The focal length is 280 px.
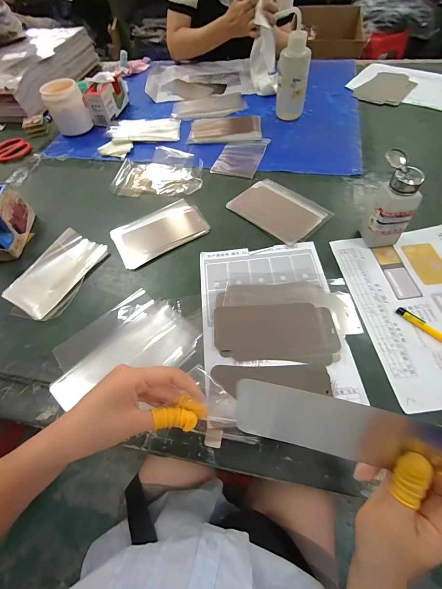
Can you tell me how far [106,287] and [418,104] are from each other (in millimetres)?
896

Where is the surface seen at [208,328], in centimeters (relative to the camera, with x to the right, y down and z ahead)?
(-2.0, 5.4, 43.1)

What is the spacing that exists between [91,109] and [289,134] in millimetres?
535

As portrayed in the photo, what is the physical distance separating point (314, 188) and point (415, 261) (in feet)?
0.80

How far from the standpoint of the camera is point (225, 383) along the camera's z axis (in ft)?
1.24

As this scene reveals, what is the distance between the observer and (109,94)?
75.3cm

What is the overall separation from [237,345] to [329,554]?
318 mm

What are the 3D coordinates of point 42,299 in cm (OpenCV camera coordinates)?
(-30.9, 0.8, 47.8)

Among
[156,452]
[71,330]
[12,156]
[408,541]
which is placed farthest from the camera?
[12,156]

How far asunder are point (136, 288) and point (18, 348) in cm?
20.2

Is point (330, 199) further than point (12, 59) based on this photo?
No

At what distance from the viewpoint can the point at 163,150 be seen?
687mm

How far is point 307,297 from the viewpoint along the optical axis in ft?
1.46

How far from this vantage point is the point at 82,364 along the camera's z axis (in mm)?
406

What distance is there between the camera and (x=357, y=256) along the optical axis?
48.5 centimetres

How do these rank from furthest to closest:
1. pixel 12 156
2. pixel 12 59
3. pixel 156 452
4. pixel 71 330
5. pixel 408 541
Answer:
pixel 12 59 → pixel 12 156 → pixel 71 330 → pixel 156 452 → pixel 408 541

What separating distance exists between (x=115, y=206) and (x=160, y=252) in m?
0.18

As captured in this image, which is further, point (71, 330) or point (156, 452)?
point (71, 330)

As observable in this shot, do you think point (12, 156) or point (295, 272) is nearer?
point (295, 272)

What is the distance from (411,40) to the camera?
1.77 metres

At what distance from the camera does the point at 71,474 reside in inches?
39.79

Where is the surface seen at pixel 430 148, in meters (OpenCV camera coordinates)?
(0.469, -0.329, 0.622)

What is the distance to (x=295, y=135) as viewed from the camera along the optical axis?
69.5cm
